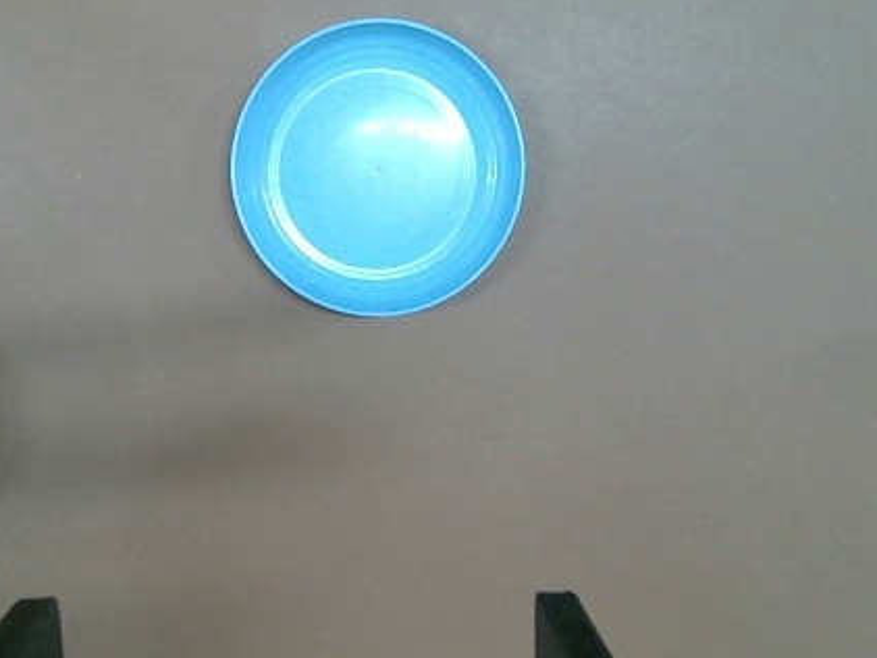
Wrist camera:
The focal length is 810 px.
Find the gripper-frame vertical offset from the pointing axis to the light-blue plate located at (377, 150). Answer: 0.126 m up
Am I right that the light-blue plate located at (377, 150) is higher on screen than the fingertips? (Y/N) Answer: Y
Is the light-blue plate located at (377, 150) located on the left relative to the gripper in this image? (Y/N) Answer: N
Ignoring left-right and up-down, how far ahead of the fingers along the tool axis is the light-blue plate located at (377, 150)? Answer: About 0.406 m
